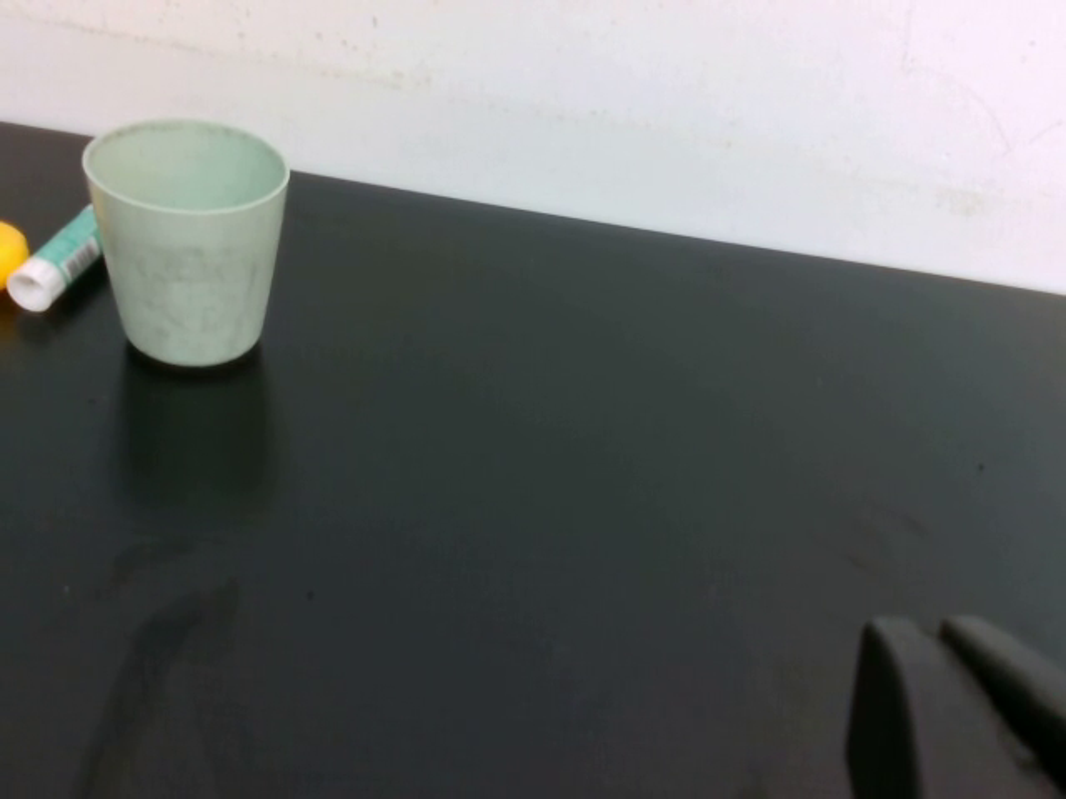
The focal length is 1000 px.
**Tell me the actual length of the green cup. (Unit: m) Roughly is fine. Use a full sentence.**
Tip to tip, the green cup measures about 0.11 m.

